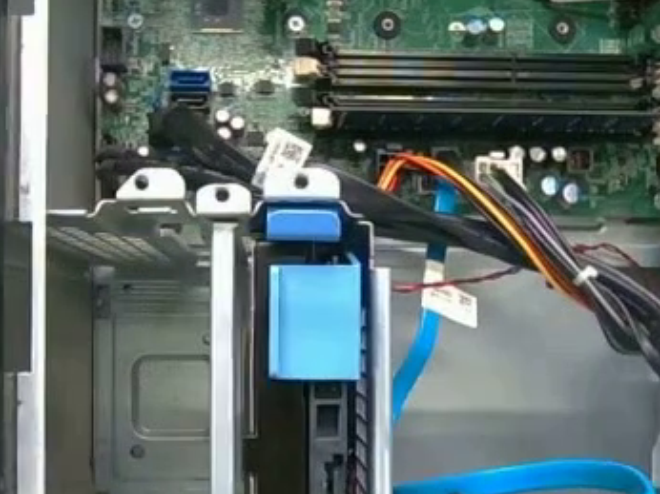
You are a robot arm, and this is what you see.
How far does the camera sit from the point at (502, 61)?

32.3 centimeters.

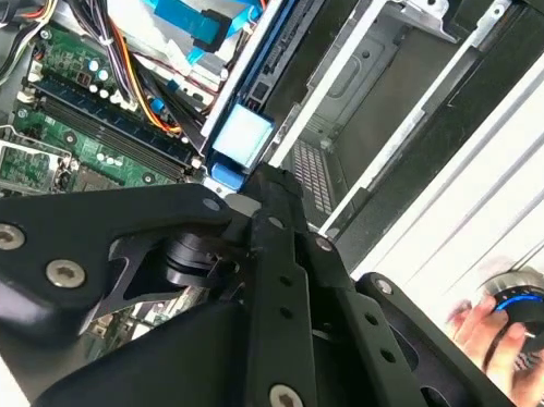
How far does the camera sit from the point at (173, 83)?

30.0 centimeters.

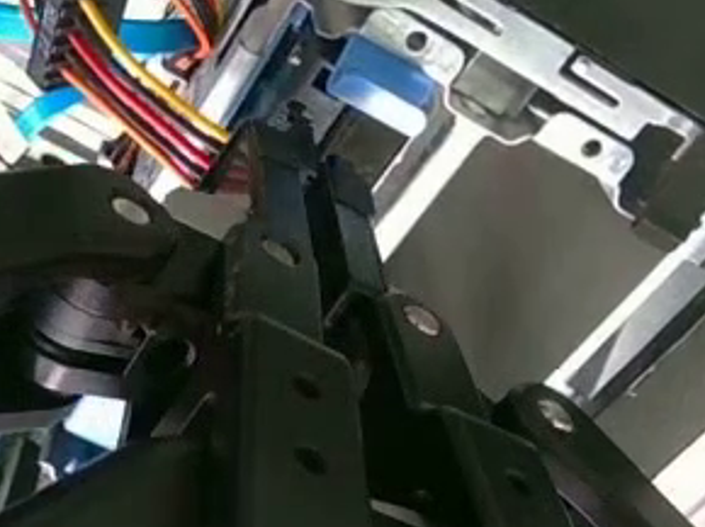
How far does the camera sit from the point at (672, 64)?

14.5 centimeters.

